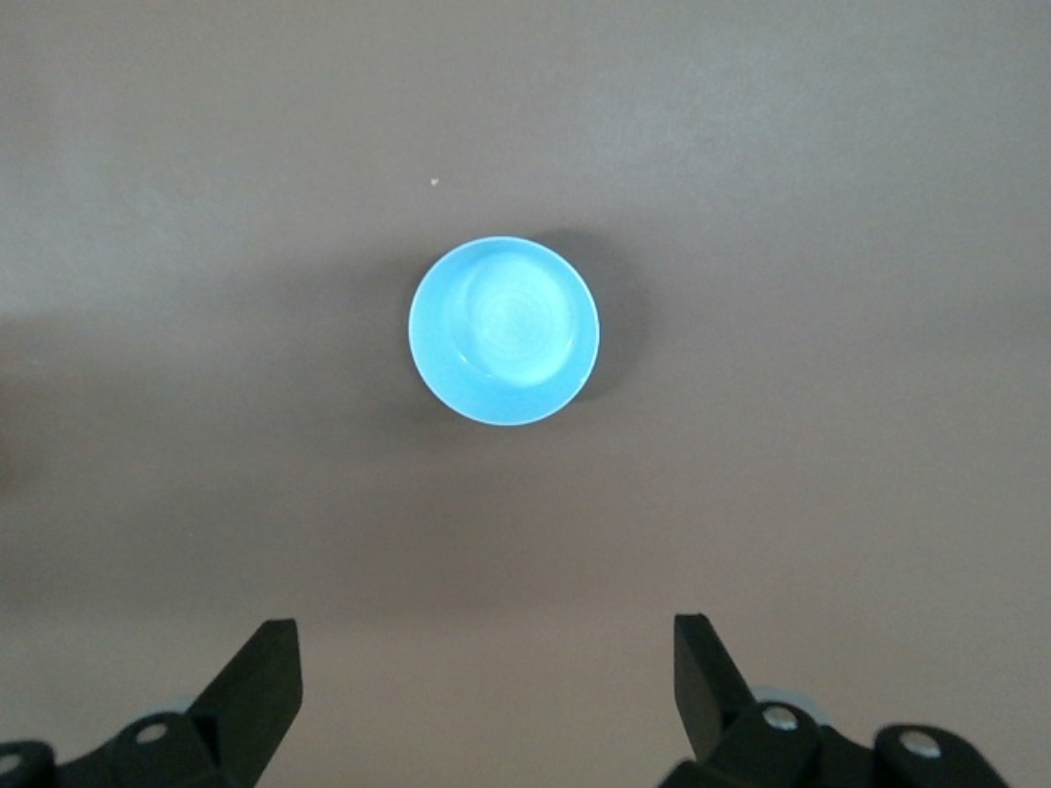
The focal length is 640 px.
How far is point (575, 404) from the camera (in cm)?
44.5
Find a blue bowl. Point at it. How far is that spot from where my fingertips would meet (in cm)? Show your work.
Where the fingertips would meet: pixel (487, 627), depth ≈ 16.4 cm
Blue bowl: pixel (501, 316), depth ≈ 43.2 cm
Forward = object depth − fingertip depth = 43.2 − 16.4 = 26.8 cm
Right of the fingertips ≈ -0.8 cm
Down from the fingertips ≈ -11.4 cm
Total distance = √(forward² + right² + down²) = √(26.8² + (-0.8)² + (-11.4)²) = 29.1 cm
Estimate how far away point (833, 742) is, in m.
0.103
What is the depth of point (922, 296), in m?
0.402
